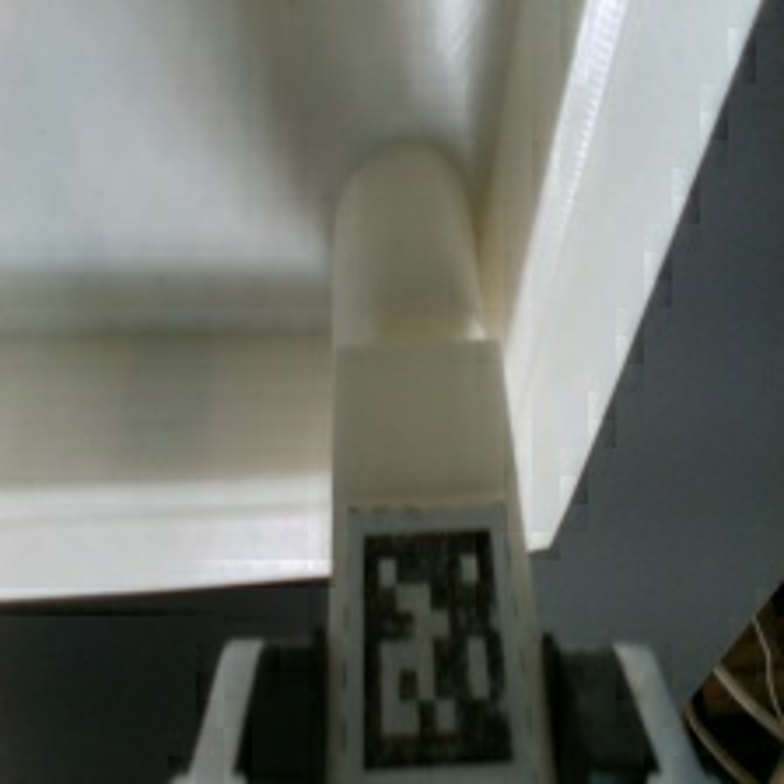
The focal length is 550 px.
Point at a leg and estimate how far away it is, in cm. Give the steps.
Pixel: (414, 386)
Endpoints: (334, 465), (512, 465)
Size in pixels = 512 - 334 = 178 px
Actual size ≈ 2.7 cm
Depth = focal length × actual size / size in pixels = 550 × 2.7 / 178 = 8.3 cm
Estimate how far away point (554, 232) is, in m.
0.101
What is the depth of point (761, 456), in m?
0.200
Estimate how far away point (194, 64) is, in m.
0.108
